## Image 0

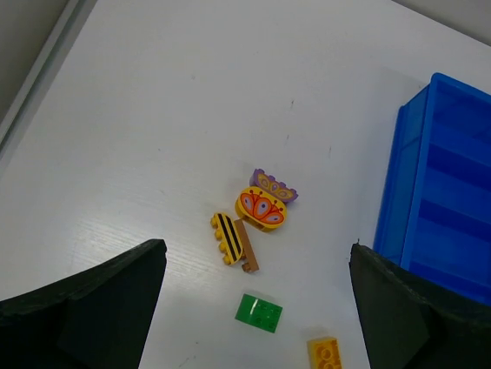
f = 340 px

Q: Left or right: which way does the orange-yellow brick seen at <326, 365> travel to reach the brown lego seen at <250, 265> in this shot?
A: Left
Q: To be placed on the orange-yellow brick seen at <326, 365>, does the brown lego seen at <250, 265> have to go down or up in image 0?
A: Down
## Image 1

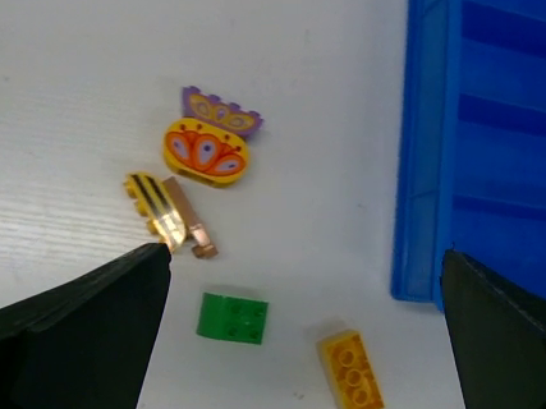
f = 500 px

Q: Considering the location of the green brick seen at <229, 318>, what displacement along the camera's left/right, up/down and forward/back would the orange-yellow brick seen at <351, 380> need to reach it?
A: Left: 9.1 cm; up: 5.3 cm; back: 2.3 cm
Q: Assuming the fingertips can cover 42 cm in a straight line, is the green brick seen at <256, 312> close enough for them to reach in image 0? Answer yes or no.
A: Yes
